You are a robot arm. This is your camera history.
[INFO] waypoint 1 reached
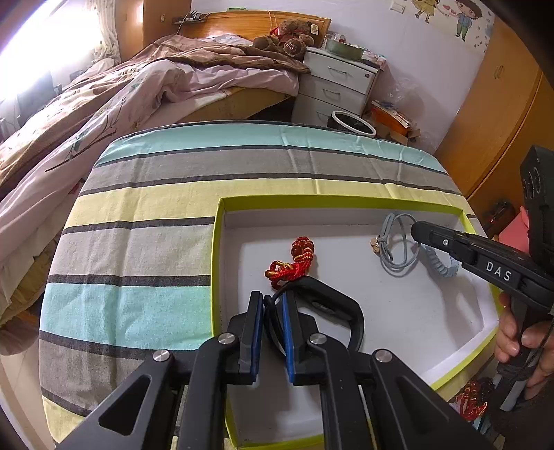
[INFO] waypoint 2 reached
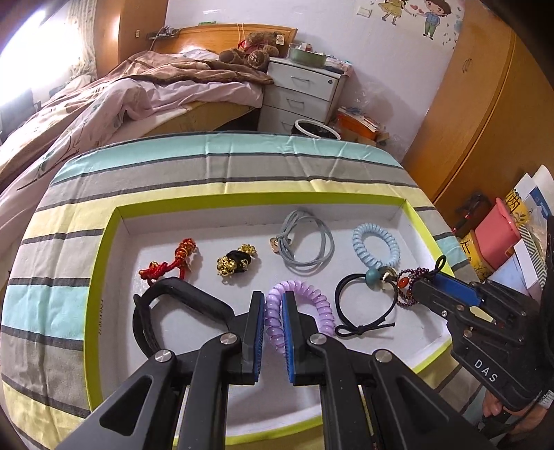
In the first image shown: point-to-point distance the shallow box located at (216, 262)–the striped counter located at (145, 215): 0.094 m
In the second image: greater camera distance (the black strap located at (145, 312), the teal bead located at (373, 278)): The teal bead
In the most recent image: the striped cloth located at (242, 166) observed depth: 0.228 m
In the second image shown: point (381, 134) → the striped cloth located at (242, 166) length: 1.416 m
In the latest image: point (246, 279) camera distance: 0.146 m
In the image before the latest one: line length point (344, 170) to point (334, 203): 0.095 m
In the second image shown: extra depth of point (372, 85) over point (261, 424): 0.942 m
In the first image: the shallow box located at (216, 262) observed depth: 0.118 m
